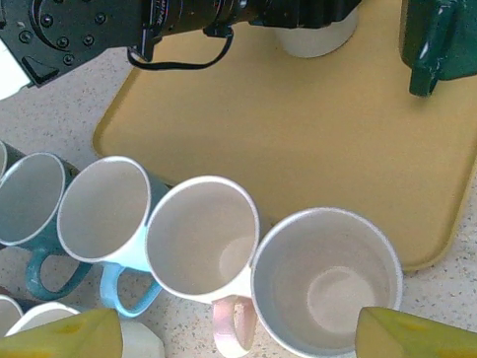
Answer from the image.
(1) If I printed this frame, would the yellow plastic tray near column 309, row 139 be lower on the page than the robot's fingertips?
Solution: no
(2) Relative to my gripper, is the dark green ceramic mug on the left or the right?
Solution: right
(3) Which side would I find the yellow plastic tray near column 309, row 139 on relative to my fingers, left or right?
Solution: right
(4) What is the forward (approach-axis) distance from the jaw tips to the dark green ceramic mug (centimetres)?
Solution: 22.6 cm
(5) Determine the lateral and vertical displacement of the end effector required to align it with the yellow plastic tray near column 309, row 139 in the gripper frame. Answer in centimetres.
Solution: right 7.0 cm, down 5.0 cm
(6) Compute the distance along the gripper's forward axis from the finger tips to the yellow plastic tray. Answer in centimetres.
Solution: 27.2 cm
